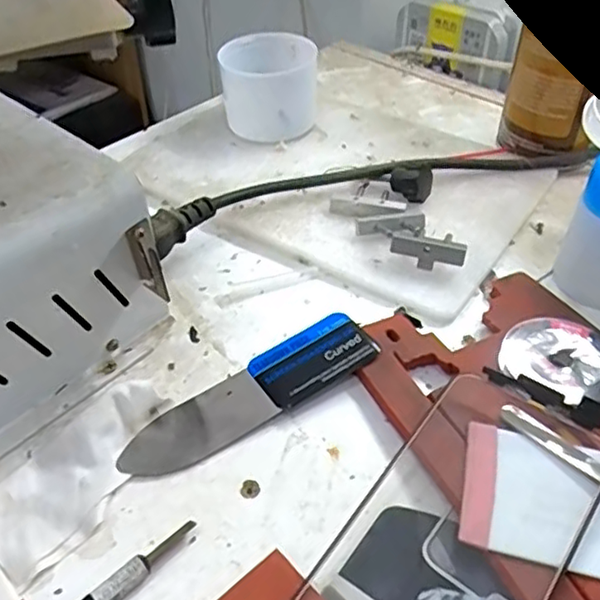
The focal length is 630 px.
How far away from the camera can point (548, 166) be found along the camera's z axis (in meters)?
0.399

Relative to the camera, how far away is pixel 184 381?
0.941 ft

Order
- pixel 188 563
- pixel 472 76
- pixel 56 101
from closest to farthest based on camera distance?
pixel 188 563
pixel 472 76
pixel 56 101

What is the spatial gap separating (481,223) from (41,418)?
0.251 metres

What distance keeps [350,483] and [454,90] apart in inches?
13.69

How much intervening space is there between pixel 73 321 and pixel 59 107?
1005mm

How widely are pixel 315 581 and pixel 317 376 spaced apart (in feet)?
0.293

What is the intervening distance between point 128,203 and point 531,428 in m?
0.186

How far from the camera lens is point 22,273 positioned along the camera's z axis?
23.6cm

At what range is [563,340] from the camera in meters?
0.277

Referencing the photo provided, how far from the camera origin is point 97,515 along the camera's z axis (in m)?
0.238

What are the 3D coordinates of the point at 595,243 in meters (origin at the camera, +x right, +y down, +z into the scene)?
(0.143, -0.028, 0.307)

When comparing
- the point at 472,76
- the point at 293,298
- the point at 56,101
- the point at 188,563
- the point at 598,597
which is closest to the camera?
the point at 598,597

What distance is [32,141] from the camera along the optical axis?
0.278 metres

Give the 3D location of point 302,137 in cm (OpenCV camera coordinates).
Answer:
(0.2, -10.8, 42.0)

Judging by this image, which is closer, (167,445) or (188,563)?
(188,563)

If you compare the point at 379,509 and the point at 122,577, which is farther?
the point at 379,509

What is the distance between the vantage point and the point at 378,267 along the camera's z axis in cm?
33.2

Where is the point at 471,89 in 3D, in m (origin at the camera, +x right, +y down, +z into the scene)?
(0.132, -0.162, 0.487)

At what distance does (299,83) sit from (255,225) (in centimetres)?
10.7

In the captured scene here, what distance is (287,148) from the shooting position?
1.356 ft

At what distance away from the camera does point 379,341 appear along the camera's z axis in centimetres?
29.1

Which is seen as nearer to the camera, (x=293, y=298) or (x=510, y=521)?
(x=510, y=521)
